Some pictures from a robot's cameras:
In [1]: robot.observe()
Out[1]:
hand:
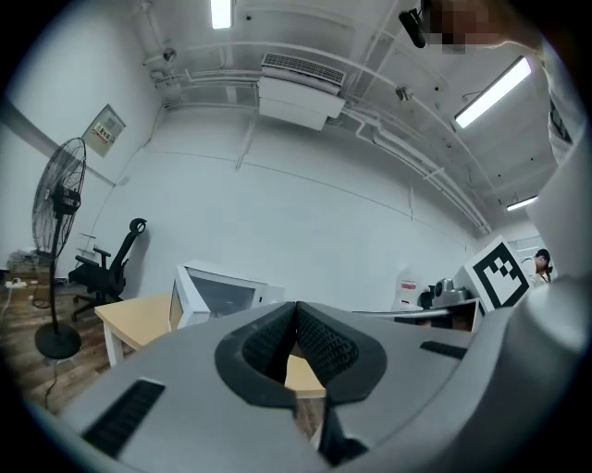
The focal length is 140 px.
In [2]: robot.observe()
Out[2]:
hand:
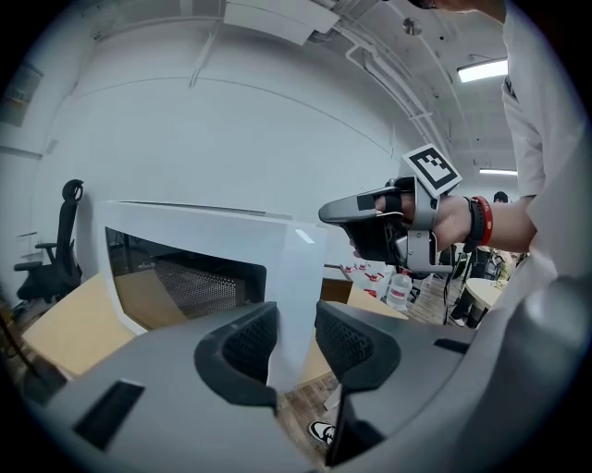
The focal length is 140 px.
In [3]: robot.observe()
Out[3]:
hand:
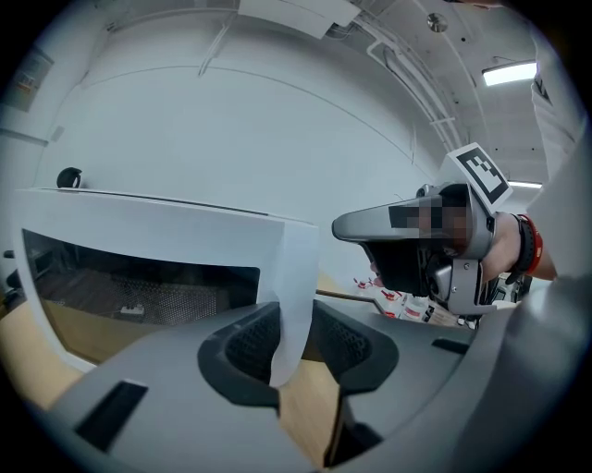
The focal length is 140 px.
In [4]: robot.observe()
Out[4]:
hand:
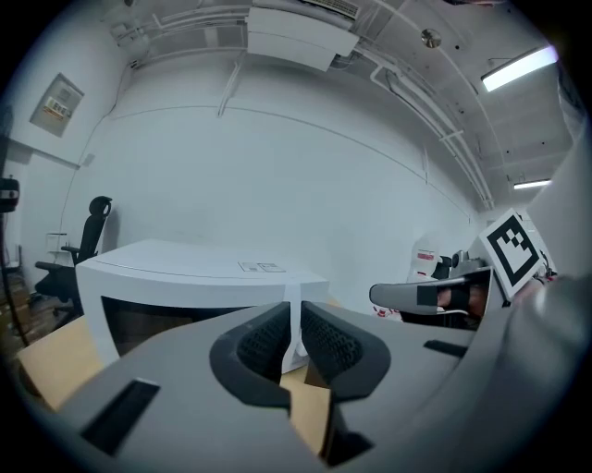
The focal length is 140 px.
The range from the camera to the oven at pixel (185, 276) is 0.18 meters.
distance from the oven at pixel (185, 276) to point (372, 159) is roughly 1.88 meters
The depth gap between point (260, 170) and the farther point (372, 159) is 0.29 meters.
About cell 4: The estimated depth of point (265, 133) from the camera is 1.12 meters.
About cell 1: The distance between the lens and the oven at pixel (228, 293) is 0.72 meters.
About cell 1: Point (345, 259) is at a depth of 1.68 meters.
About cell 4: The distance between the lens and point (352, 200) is 1.33 meters.
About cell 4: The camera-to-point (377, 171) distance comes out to 1.42 meters.
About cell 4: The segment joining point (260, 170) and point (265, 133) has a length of 0.39 meters.
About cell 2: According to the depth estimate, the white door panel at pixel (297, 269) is 0.09 meters from the camera.
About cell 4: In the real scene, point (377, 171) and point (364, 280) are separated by 1.26 meters, point to point.
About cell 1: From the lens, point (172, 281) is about 1.24 meters away.
